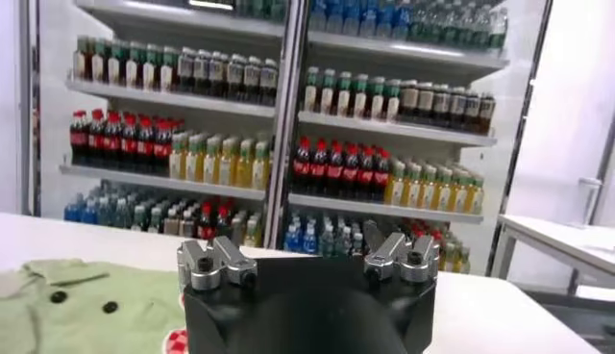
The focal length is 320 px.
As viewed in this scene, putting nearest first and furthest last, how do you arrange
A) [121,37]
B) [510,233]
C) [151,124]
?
[510,233], [151,124], [121,37]

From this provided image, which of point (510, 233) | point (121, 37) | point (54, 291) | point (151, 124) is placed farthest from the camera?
point (121, 37)

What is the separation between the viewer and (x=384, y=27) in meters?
1.38

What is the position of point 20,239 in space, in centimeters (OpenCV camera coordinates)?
(-46.1, 9.2, 50.3)

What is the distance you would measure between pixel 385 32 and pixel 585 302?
7.275 feet

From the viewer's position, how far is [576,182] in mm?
2052

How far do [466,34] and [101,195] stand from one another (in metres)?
1.83

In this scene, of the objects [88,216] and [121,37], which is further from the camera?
[121,37]

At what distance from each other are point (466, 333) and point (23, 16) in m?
2.66

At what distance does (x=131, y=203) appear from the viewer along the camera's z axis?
1.42 m

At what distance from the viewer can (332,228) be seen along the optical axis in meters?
1.47

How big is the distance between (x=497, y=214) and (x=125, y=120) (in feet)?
5.41

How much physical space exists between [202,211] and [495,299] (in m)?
1.19

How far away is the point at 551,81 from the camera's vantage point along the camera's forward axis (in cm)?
195.8

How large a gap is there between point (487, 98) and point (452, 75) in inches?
10.08

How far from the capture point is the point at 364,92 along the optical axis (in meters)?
1.39

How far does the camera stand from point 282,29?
4.434ft

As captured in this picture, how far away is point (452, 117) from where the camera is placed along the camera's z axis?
1406mm

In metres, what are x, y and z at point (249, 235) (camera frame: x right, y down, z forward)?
(-0.273, 0.240, 1.411)

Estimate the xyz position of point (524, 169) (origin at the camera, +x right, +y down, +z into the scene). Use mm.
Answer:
(1378, -72, 2045)

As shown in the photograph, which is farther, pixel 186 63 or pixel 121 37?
pixel 121 37

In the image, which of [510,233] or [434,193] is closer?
[510,233]

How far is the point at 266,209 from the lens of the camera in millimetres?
1284
